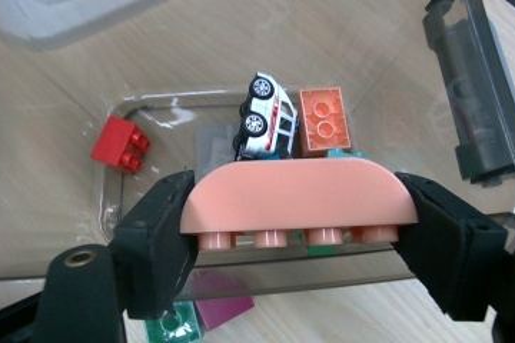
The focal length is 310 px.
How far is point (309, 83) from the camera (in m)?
0.27
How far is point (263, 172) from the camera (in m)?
0.07
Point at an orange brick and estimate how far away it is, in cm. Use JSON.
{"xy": [325, 122], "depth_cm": 23.1}
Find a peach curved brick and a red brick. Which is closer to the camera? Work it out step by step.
Peach curved brick: pixel (296, 192), depth: about 7.4 cm
Red brick: pixel (120, 143), depth: about 20.7 cm
Depths: 7.4 < 20.7
Closer to the camera: peach curved brick
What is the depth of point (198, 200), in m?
0.07
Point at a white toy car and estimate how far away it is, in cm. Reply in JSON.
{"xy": [268, 119], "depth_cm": 20.7}
